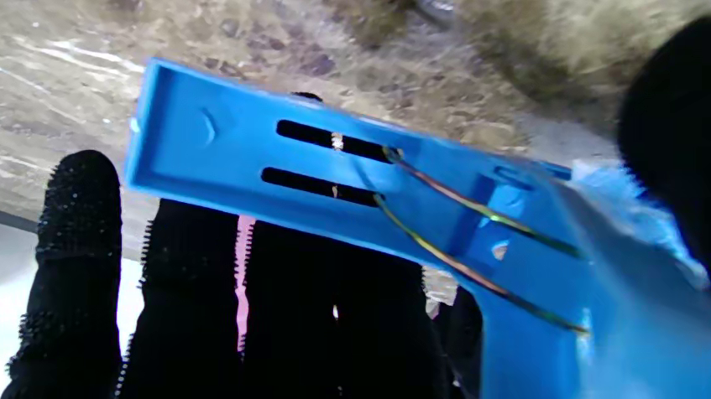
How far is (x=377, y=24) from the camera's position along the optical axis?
0.129m

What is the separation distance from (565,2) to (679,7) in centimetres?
2.4

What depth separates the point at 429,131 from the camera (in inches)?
7.22

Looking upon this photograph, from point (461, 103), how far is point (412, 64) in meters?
0.026

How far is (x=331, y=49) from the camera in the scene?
0.141 m

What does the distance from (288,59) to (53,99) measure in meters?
0.123

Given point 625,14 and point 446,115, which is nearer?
point 625,14

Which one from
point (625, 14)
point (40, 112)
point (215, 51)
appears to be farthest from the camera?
point (40, 112)

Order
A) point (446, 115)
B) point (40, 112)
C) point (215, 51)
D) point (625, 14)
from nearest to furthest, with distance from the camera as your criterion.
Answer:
point (625, 14), point (215, 51), point (446, 115), point (40, 112)

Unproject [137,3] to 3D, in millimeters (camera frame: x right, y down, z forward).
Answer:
(-66, -60, 128)

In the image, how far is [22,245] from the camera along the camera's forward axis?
19.88 inches

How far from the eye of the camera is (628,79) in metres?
0.142

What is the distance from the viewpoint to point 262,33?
136 mm

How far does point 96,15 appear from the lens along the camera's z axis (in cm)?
13.5

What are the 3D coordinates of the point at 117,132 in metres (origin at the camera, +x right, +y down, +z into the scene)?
(-0.120, -0.034, 0.217)

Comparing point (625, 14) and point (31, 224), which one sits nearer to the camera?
point (625, 14)

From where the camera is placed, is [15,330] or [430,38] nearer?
[430,38]

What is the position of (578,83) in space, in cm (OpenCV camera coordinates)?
(6.5, -3.5, 14.5)

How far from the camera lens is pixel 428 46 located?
13.6 centimetres

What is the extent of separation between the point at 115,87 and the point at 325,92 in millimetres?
89

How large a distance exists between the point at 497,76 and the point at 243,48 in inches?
3.15

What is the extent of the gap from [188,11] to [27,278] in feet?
1.747

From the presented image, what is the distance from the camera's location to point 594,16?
0.395 ft
